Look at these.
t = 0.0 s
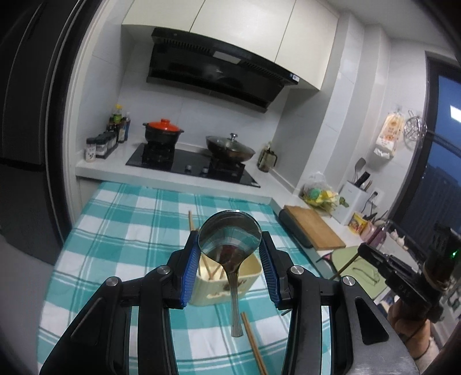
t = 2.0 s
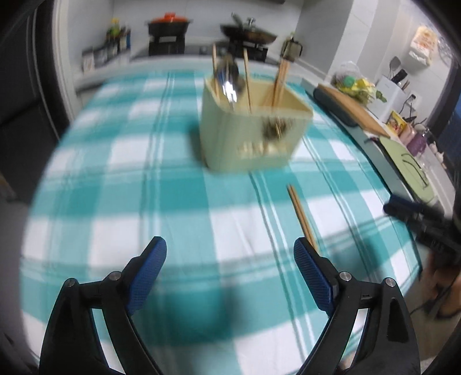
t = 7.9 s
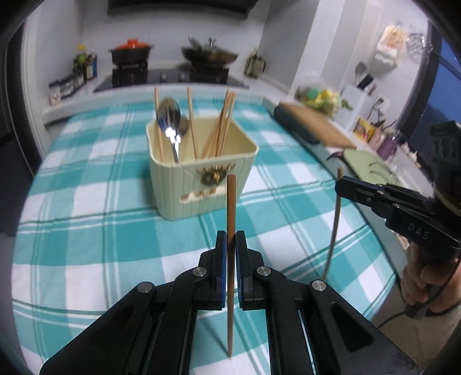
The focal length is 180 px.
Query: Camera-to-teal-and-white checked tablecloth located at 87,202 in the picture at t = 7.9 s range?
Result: ~26.9 centimetres
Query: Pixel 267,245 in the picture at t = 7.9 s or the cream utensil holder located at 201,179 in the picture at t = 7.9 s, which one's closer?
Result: the cream utensil holder located at 201,179 in the picture at t = 7.9 s
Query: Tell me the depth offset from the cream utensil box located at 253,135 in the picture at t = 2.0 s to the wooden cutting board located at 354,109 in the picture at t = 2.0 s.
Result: ~25.7 centimetres
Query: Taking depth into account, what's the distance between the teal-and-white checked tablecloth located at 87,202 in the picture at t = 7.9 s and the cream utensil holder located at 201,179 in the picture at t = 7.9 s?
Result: ~24.6 centimetres
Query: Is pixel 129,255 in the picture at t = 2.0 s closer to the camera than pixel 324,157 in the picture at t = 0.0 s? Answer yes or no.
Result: yes
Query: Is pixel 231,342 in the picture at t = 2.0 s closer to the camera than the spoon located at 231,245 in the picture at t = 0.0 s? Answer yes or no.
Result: no
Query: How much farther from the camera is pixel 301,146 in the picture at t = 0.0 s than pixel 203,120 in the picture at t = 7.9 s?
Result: 79.1 centimetres
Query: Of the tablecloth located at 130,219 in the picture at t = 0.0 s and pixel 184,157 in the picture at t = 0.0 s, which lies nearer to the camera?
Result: the tablecloth located at 130,219 in the picture at t = 0.0 s
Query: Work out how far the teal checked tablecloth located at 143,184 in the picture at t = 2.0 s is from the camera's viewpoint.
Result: ~25.7 centimetres
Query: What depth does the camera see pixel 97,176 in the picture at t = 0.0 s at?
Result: ~65.0 centimetres
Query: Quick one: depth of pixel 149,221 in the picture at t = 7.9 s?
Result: ~28.3 centimetres
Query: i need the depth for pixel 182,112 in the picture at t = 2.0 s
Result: ~39.2 centimetres
